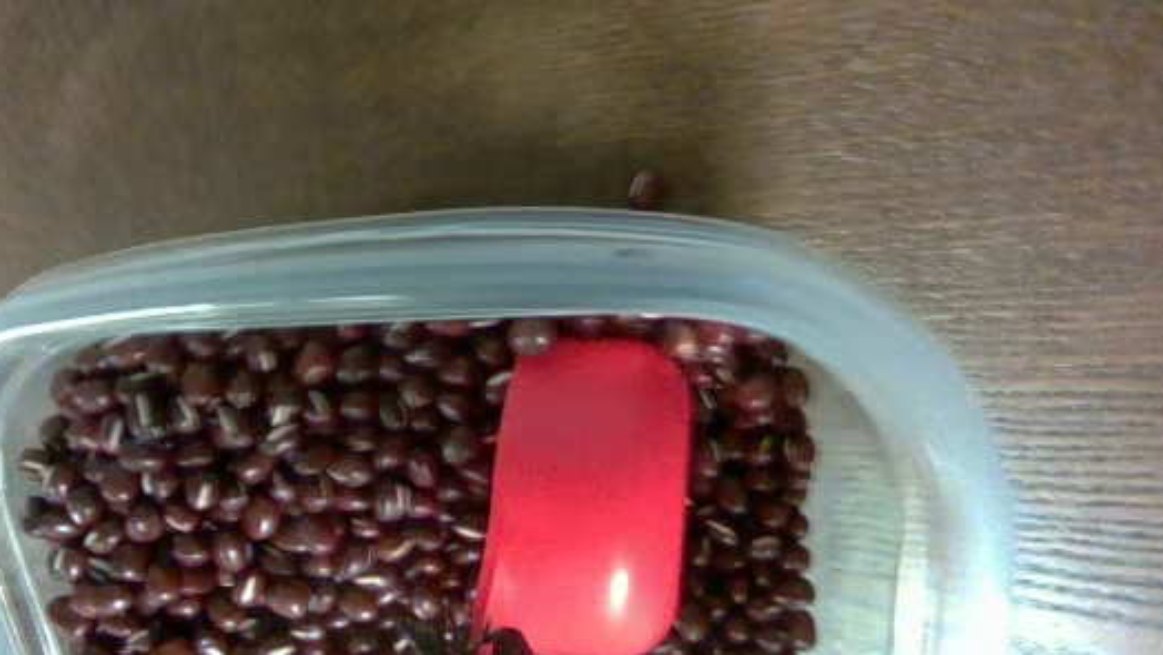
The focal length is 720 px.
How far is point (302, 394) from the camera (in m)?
0.12
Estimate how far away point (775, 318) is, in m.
0.08
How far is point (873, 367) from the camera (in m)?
0.08
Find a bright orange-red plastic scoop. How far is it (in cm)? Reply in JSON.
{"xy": [582, 562], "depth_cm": 11.0}
